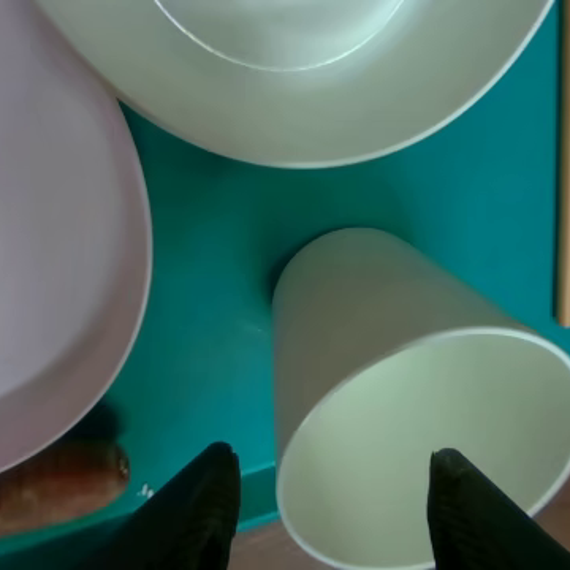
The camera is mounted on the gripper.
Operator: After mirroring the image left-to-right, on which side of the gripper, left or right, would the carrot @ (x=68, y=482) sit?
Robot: right
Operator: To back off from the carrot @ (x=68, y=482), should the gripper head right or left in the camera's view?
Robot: right
